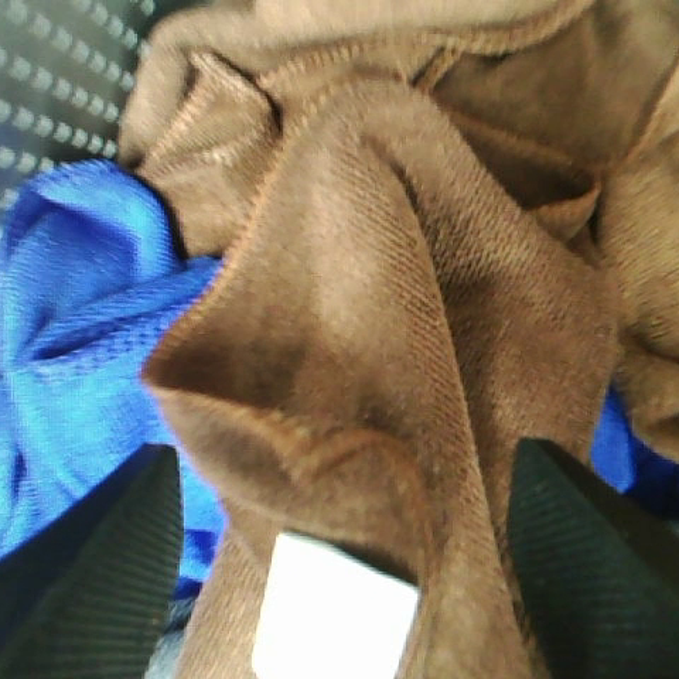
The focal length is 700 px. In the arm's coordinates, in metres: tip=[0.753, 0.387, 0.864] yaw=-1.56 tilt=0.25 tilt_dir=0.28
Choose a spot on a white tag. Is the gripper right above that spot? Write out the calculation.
White tag: pixel (333, 616)
Going straight down, the gripper lands at: (342, 488)
Offset right in the picture ≈ -0.001 m
Offset up in the picture ≈ -0.027 m
Picture right, in the arm's axes = (cos(yaw), sin(yaw)) = (cos(-1.56), sin(-1.56)) = (0.011, -1.000)
Picture up, in the arm's axes = (-sin(yaw), cos(yaw)) = (1.000, 0.011)
Move = offset right × picture right + offset up × picture up = -0.001 × (0.011, -1.000) + (-0.027) × (1.000, 0.011) = (-0.027, 0.001) m
New position = tip + move = (0.753, 0.387) + (-0.027, 0.001) = (0.726, 0.388) m
Length of the move = √((-0.027)² + 0.001²) = 0.027 m
Lined up (within 0.02 m)? 0.027 ≥ 0.02, so no
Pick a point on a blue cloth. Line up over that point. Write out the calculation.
Blue cloth: pixel (64, 384)
Going straight down, the gripper lands at: (342, 488)
Offset right in the picture ≈ -0.067 m
Offset up in the picture ≈ 0.008 m
Picture right, in the arm's axes = (cos(yaw), sin(yaw)) = (cos(-1.56), sin(-1.56)) = (0.011, -1.000)
Picture up, in the arm's axes = (-sin(yaw), cos(yaw)) = (1.000, 0.011)
Move = offset right × picture right + offset up × picture up = -0.067 × (0.011, -1.000) + 0.008 × (1.000, 0.011) = (0.007, 0.067) m
New position = tip + move = (0.753, 0.387) + (0.007, 0.067) = (0.760, 0.454) m
Length of the move = √(0.007² + 0.067²) = 0.067 m
Lined up before moving (within 0.02 m)? 0.067 ≥ 0.02, so no
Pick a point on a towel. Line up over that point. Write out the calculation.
Towel: pixel (430, 283)
Going straight down, the gripper lands at: (342, 488)
Offset right in the picture ≈ 0.016 m
Offset up in the picture ≈ 0.034 m
Picture right, in the arm's axes = (cos(yaw), sin(yaw)) = (cos(-1.56), sin(-1.56)) = (0.011, -1.000)
Picture up, in the arm's axes = (-sin(yaw), cos(yaw)) = (1.000, 0.011)
Move = offset right × picture right + offset up × picture up = 0.016 × (0.011, -1.000) + 0.034 × (1.000, 0.011) = (0.034, -0.016) m
New position = tip + move = (0.753, 0.387) + (0.034, -0.016) = (0.787, 0.371) m
Length of the move = √(0.034² + (-0.016)²) = 0.038 m
Lined up before moving (within 0.02 m)? 0.038 ≥ 0.02, so no
